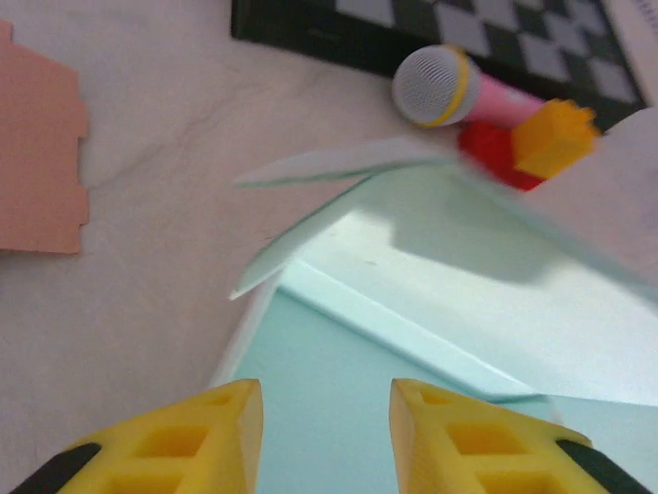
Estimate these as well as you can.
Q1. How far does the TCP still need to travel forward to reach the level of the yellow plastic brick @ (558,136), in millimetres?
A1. Around 191 millimetres forward.

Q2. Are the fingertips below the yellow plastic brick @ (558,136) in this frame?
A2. Yes.

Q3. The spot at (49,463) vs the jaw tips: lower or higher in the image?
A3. In the image, the spot at (49,463) appears lower than the jaw tips.

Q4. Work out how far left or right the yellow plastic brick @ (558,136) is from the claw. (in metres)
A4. 0.149 metres right to line up with the yellow plastic brick @ (558,136).

